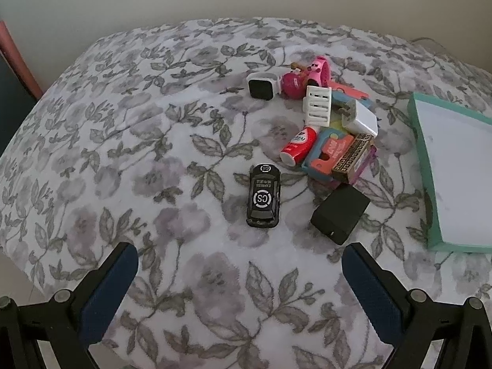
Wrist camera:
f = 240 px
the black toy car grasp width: 3.1 centimeters.
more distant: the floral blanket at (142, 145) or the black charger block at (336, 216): The floral blanket.
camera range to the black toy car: 23.2 centimeters.
